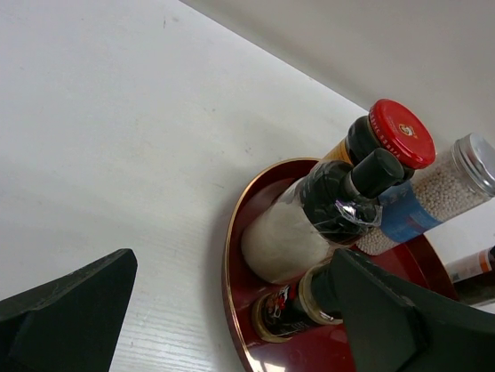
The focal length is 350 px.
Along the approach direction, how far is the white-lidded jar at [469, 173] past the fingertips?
~0.128m

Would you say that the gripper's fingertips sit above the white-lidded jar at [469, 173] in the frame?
no

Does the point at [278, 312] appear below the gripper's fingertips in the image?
yes

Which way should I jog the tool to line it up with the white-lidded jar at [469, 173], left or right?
right

